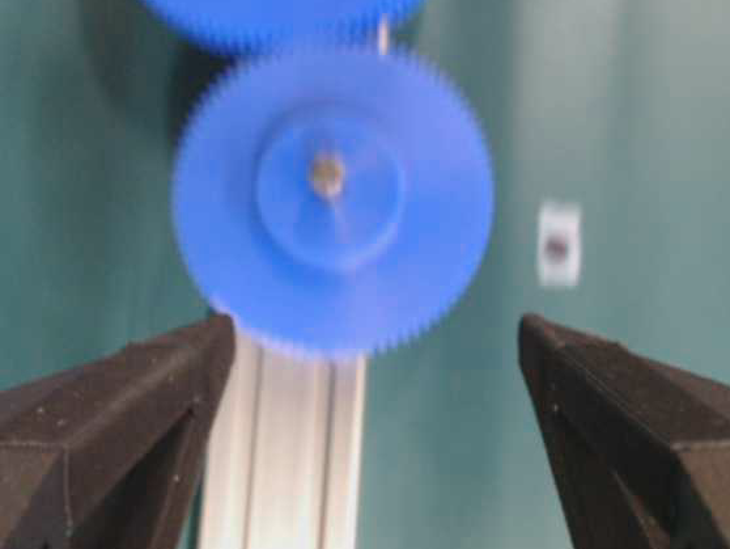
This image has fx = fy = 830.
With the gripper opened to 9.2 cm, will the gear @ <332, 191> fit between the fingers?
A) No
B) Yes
A) No
